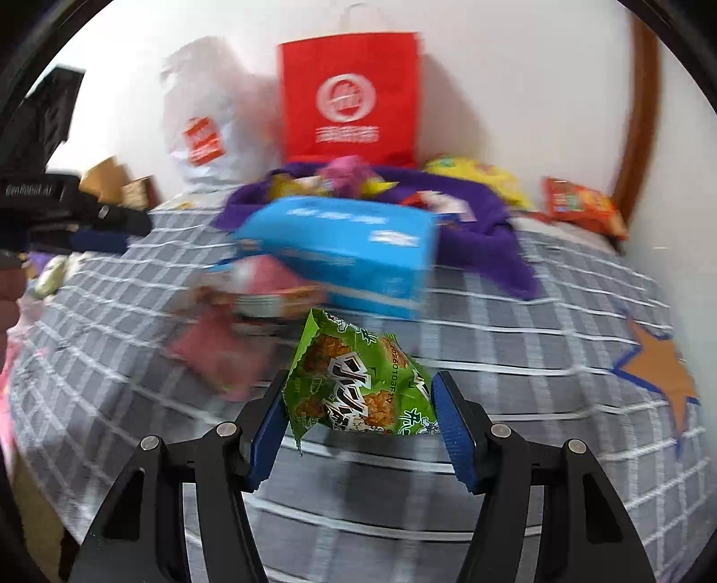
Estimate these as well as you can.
Tell me the distance from the camera to the surface at [236, 363].
(A) 31.5 centimetres
(B) 16.4 centimetres
-> B
camera to the green snack packet @ [359, 386] distance pls
(A) 2.3 centimetres
(B) 5.0 centimetres
(C) 10.9 centimetres
-> C
Which one is deeper in the image, the surface at [164, 346] or the surface at [501, 432]?
(A) the surface at [164, 346]
(B) the surface at [501, 432]
-> A
From the camera's point of view, which is nearer: the surface at [365, 361] or the surface at [360, 96]?
(A) the surface at [365, 361]
(B) the surface at [360, 96]
-> A
